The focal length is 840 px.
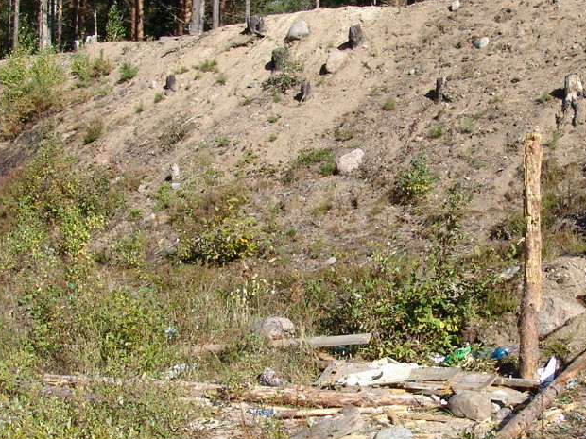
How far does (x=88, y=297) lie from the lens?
29.7ft

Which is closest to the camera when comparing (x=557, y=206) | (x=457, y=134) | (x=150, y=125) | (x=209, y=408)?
(x=209, y=408)

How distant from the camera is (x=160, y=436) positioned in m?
6.47

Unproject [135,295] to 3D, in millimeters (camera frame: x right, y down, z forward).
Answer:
(-1818, 903, 10092)

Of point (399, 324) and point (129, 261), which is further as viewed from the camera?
point (129, 261)

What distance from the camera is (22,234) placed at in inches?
513

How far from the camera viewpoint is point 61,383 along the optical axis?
7635 millimetres

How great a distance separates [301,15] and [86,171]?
6.00 m

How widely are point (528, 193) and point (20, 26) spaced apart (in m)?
28.5

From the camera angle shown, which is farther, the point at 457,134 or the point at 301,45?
the point at 301,45

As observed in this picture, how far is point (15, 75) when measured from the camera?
68.4ft

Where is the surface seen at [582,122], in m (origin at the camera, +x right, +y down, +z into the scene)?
(4.45, -1.51, 12.55)

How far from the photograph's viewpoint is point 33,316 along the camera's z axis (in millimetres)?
8919

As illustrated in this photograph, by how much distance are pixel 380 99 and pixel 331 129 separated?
111cm

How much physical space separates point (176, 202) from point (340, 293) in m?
5.13

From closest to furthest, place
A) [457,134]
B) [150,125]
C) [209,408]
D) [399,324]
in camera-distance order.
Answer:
[209,408], [399,324], [457,134], [150,125]

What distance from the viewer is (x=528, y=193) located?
24.9ft

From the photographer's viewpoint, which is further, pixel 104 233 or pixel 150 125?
pixel 150 125

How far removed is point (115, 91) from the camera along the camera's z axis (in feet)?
65.2

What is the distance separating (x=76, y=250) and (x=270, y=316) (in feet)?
11.8

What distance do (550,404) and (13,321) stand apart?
5767mm

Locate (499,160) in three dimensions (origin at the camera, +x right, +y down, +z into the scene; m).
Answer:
(3.14, -0.89, 12.52)

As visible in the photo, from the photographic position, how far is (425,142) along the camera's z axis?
13.7 metres
